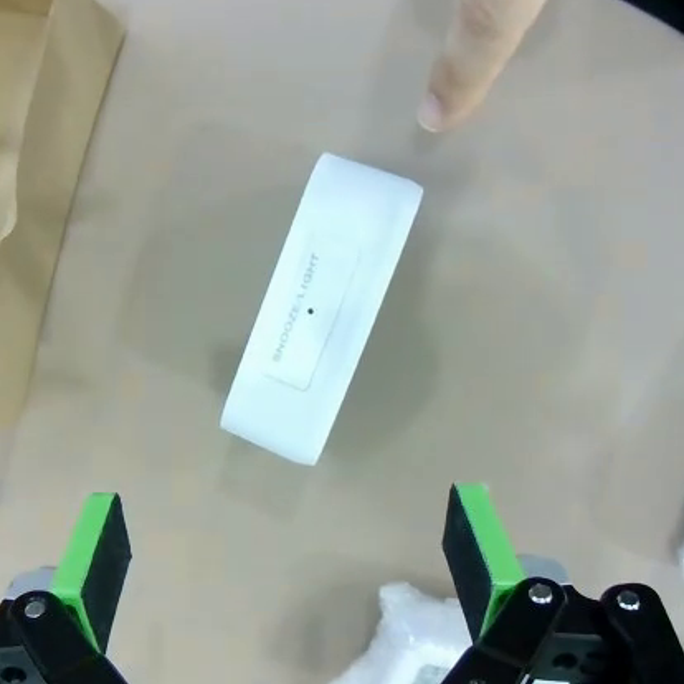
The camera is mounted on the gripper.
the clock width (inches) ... 1.8
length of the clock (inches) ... 5.1
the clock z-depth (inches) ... 9.8
